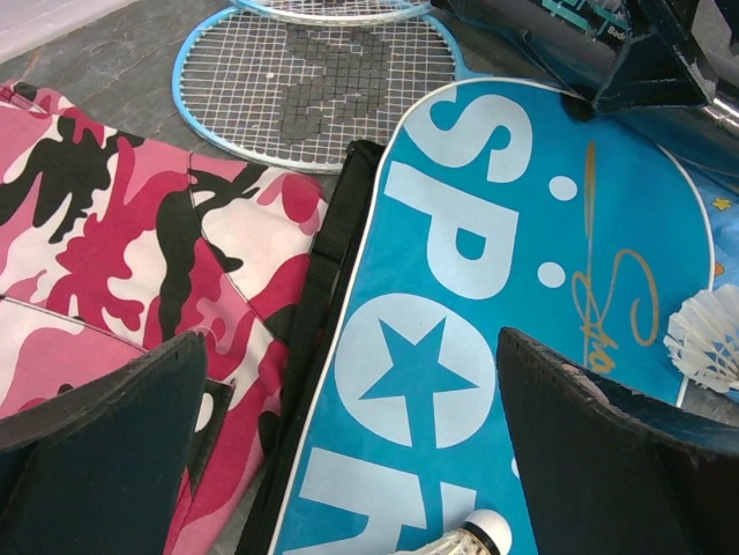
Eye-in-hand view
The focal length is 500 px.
[request] What's the depth to point [125, 245]?
A. 12.5 in B. 6.7 in
[reply] A.
[request] How far away from the viewer does point [386, 65] sit?
A. 10.8 in B. 16.6 in
[reply] B.
[request] Estimate the distance between the camera and point [307, 245].
A. 12.8 in B. 48.2 in C. 31.0 in D. 19.9 in
[reply] A.
[request] Which lies at the greater depth: point [30, 505] or point [508, 44]?
A. point [30, 505] B. point [508, 44]
[reply] B.
[request] Is point [162, 31] located more distant from the camera compared to point [734, 272]?
A. Yes B. No
[reply] A.
